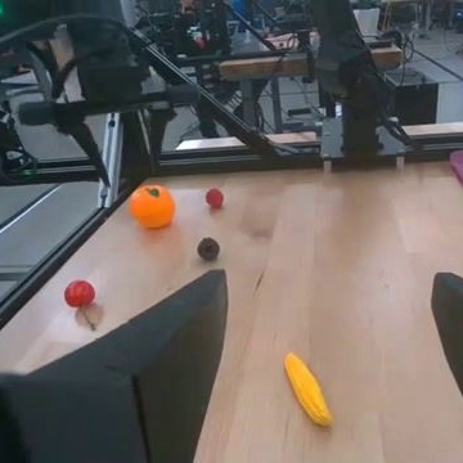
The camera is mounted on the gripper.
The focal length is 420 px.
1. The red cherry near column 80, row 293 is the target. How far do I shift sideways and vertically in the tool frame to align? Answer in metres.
0.210 left; 0.139 down
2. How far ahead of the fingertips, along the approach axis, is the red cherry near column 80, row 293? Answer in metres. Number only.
0.247
